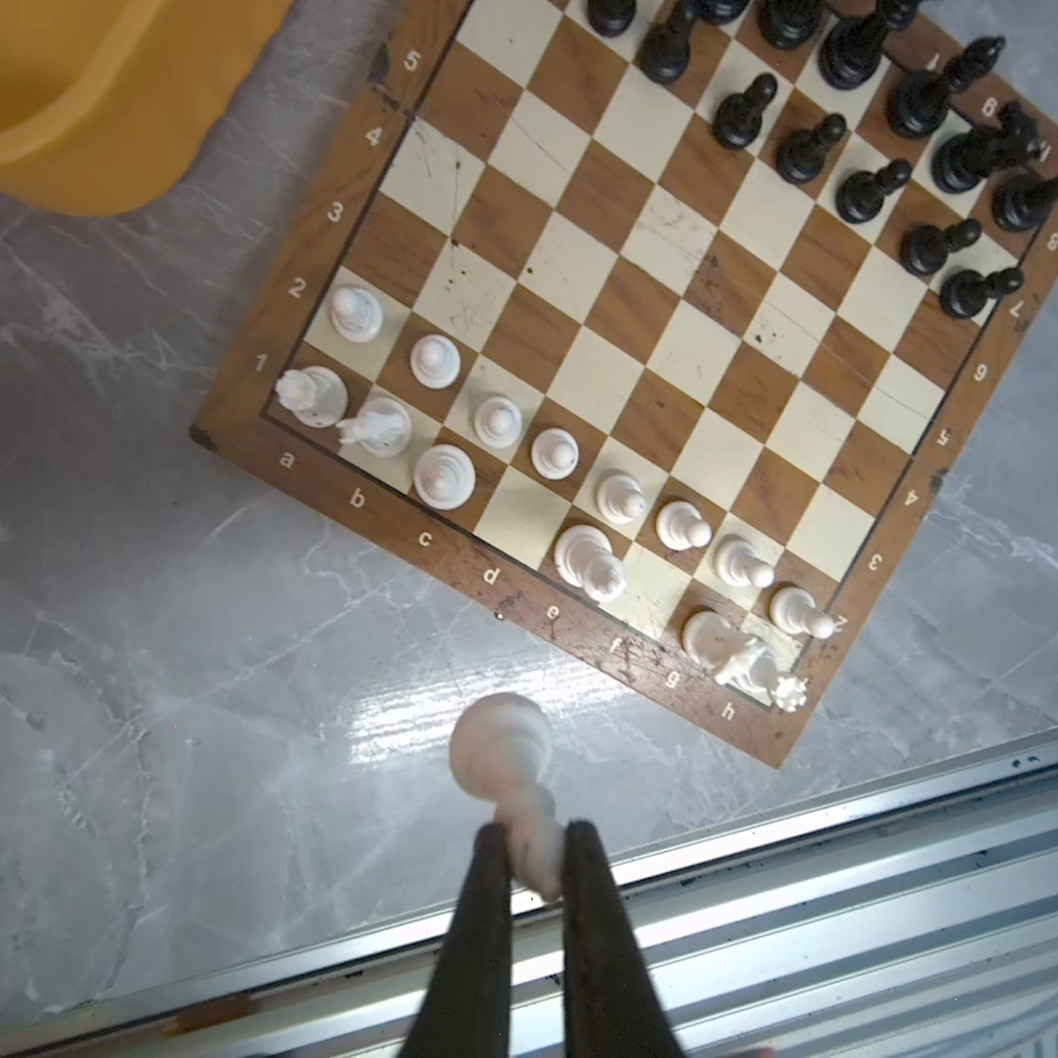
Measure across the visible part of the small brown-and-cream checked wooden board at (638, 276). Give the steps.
Real size ≈ 24.0 cm
Edge pixels: (345, 113), (956, 453)
Size in pixels = √((956 − 345)² + (453 − 113)²) = 699 px
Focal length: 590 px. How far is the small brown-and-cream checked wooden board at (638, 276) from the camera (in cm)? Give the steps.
Distance = focal length × real size ÷ size in pixels = 590 × 24.0 ÷ 699 = 20.3 cm
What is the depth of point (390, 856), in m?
0.232
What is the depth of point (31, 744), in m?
0.213
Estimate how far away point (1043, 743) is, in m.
0.258
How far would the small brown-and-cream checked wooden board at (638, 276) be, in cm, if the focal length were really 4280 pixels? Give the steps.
Distance = focal length × real size ÷ size in pixels = 4280 × 24.0 ÷ 699 = 147.0 cm
